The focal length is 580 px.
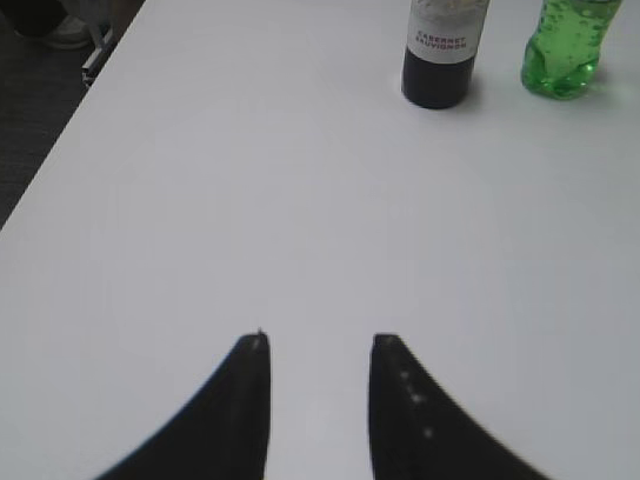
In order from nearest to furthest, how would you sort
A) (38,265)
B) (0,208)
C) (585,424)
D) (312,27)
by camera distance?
(585,424) < (38,265) < (312,27) < (0,208)

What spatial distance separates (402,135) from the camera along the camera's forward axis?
0.511m

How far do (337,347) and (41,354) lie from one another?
0.646 ft

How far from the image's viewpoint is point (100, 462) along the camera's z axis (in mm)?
342

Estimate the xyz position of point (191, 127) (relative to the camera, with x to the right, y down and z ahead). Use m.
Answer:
(-0.119, -0.104, 0.529)

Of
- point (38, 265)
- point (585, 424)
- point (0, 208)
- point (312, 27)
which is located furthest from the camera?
point (0, 208)

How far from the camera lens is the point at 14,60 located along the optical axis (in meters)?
1.748

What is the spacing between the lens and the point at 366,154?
497 millimetres

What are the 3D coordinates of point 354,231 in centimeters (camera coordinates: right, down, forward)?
(2.7, -0.7, 44.5)

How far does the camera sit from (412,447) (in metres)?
0.081

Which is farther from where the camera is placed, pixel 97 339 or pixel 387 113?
pixel 387 113

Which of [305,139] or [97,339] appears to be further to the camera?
[305,139]

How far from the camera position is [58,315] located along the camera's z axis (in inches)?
15.96

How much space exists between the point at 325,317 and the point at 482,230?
141mm

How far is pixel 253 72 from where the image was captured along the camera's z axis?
0.578 metres

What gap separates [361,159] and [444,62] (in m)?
0.108

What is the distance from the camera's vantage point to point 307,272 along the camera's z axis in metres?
0.422

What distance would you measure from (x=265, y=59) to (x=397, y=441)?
0.549 meters

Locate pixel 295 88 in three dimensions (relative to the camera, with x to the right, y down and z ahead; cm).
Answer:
(-2.4, -14.7, 55.9)

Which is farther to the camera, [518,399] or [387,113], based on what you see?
[387,113]

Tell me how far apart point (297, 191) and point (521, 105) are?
0.226 m

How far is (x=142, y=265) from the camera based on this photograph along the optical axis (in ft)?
1.413

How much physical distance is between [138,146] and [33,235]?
0.119 meters
